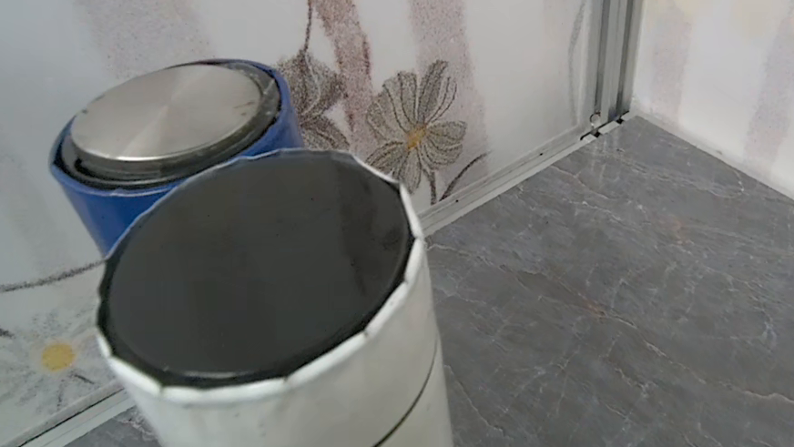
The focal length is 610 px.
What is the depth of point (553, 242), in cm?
40.9
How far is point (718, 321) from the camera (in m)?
0.35
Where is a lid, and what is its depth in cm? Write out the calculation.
Position in the image: (254, 270)
Opposite edges: (100, 308), (411, 231)
Apparent size = √((411 − 100)² + (308 − 231)²) = 320 px
Physical size ≈ 5.9 cm
Depth = focal length × physical size ÷ apparent size = 610 × 5.9 ÷ 320 = 11.2 cm
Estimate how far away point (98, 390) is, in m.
0.41
